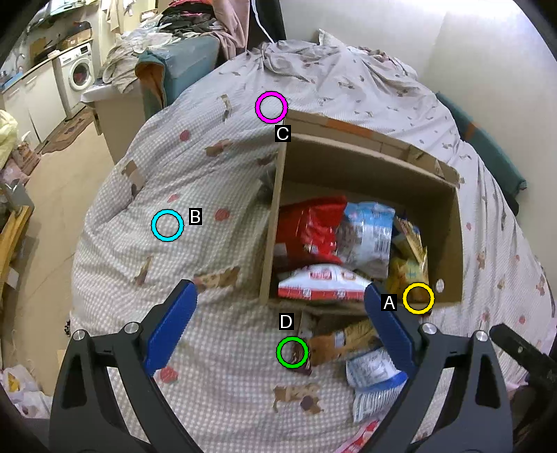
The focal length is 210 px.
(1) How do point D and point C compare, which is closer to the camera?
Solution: point D
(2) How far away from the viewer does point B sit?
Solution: 28.0 cm
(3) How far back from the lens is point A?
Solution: 24.7 cm
